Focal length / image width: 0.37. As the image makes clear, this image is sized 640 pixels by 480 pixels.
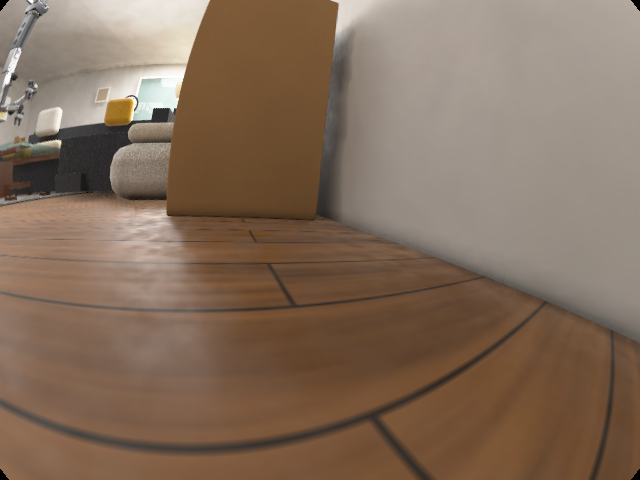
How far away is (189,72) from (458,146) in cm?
69.5

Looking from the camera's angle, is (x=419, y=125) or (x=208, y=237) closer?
(x=208, y=237)

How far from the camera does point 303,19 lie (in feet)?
1.793

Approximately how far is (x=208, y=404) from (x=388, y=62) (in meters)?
0.720

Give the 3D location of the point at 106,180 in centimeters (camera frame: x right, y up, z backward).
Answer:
(-145.5, 40.6, -111.4)

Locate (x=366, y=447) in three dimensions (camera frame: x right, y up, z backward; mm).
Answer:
(18, -80, -65)

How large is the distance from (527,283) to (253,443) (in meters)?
0.354

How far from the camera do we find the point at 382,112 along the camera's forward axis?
534mm

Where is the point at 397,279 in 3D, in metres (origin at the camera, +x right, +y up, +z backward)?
(0.091, -0.047, -0.267)

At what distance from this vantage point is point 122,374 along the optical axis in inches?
2.92

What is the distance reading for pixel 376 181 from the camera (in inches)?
22.50

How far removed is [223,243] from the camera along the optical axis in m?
0.348

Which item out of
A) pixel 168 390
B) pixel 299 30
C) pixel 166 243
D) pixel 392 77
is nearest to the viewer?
pixel 168 390

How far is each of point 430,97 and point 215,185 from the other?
22.37 inches

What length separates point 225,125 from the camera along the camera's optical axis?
0.563 m

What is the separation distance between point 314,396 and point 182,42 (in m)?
4.949

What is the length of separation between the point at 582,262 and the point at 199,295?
0.419 m

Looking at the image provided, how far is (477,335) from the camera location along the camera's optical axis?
14.6 cm

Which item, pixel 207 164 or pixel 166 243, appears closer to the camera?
pixel 166 243

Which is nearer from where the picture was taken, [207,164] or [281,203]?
[207,164]

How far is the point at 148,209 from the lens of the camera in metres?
0.676

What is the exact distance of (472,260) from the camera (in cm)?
32.6

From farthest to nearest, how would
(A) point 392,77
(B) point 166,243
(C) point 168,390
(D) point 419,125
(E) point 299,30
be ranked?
(E) point 299,30
(A) point 392,77
(D) point 419,125
(B) point 166,243
(C) point 168,390
